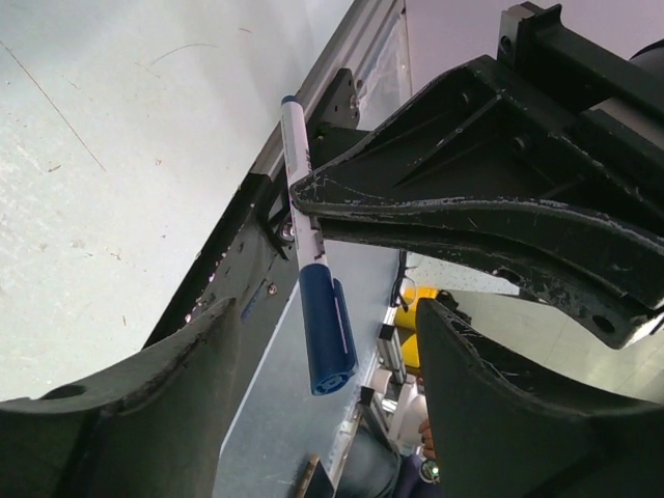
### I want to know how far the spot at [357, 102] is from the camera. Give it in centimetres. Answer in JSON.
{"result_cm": 48.0}

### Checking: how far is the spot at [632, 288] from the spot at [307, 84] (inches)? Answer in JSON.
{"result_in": 13.6}

